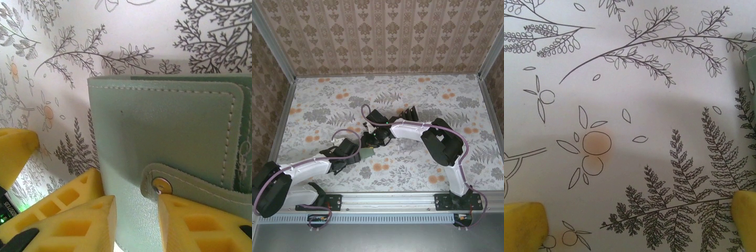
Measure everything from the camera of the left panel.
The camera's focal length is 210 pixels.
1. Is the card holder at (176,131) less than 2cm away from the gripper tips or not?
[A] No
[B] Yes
A
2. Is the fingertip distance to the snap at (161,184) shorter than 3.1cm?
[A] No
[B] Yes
B
